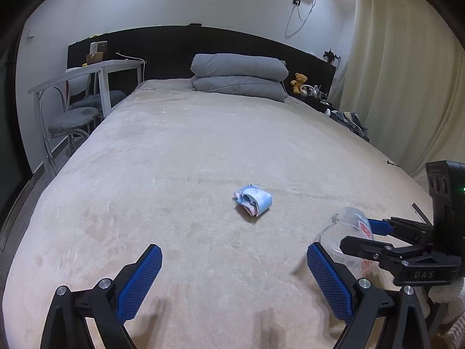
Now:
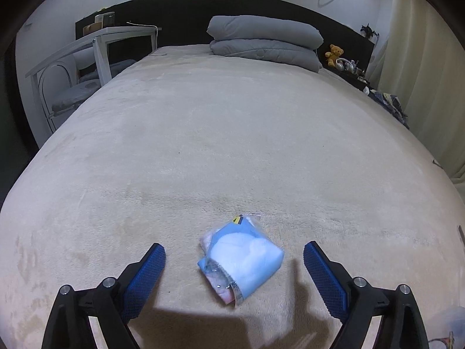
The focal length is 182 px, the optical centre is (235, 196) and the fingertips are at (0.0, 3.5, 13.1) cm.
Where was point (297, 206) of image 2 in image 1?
[275, 183]
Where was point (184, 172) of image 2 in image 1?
[215, 170]
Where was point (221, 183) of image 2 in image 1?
[235, 174]
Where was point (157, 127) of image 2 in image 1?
[186, 147]
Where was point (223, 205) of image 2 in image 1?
[239, 182]
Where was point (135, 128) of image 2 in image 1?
[170, 147]
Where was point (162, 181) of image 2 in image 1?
[205, 173]
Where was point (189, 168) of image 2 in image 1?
[216, 168]
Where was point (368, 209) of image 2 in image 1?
[316, 186]
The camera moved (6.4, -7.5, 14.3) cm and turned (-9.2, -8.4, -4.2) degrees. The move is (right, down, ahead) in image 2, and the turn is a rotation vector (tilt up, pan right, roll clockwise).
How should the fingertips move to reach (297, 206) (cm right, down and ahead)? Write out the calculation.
In image 1: (275, 183)
Lens distortion: small
Without the rotation = (275, 183) rotated by (9.2, 8.4, 4.2) degrees = (308, 156)
Shift in y = 156 − 206 = -50 px
Pixels from centre = 156 − 196 = -40 px
Depth = (focal length × move down − pixels from centre × move ahead) ÷ shift = (182 × (-7.5) − (-40) × 14.3) ÷ (-50) = (-1365 − (-572)) ÷ (-50) = -793 ÷ (-50) = 15.9 cm
Right of the camera ≈ 5.6 cm
Down from the camera ≈ 0.9 cm
Offset = (right, down, depth) − fingertips = (5.6, 0.9, 15.9) − (0.0, 3.5, 13.1) = (5.6, -2.6, 2.8) cm
Between the fingers? no
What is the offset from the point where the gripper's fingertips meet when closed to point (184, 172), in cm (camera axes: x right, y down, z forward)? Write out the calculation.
In image 1: (215, 170)
Lens distortion: small
Without the rotation = (215, 170) rotated by (9.2, 8.4, 4.2) degrees = (245, 139)
Shift in x = 245 − 184 = 61 px
Pixels from centre = 245 − 235 = 10 px
Depth = (focal length × move right − pixels from centre × move ahead) ÷ shift = (182 × 6.4 − 10 × 14.3) ÷ 61 = (1164.8 − 143) ÷ 61 = 1021.8 ÷ 61 = 16.8 cm
Right of the camera ≈ -4.9 cm
Down from the camera ≈ -2.3 cm
Offset = (right, down, depth) − fingertips = (-4.9, -2.3, 16.8) − (0.0, 3.5, 13.1) = (-4.9, -5.8, 3.7) cm
Between the fingers? no
